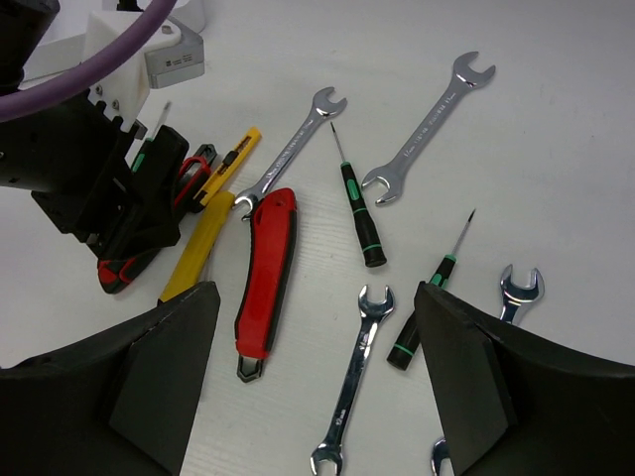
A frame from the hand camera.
<question>Rejecting the object shown lower in the frame, which of the small wrench @ (352, 381) or the red knife @ (269, 273) would be chosen?
a. the small wrench
b. the red knife</question>
<answer>b.</answer>
<question>A caption banner slides in from one edge of the photo. From which edge, top or bottom, must it come to cover the red knife @ (269, 273) before the small wrench @ (352, 381)?
a. bottom
b. top</question>
<answer>b.</answer>
